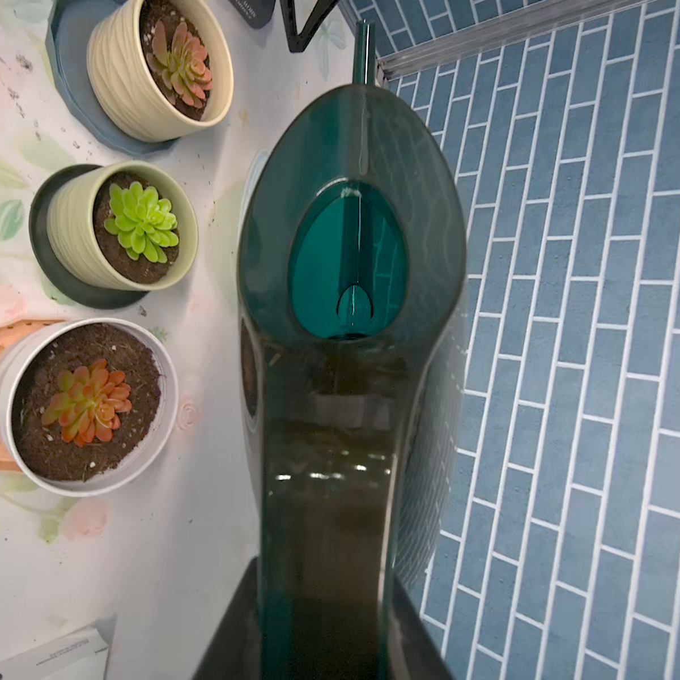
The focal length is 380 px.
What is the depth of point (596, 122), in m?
0.612
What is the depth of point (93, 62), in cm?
35.2
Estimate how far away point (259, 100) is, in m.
0.551
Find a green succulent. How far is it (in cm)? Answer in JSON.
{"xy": [143, 222], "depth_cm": 32.8}
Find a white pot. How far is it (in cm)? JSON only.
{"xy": [11, 366], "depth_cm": 26.3}
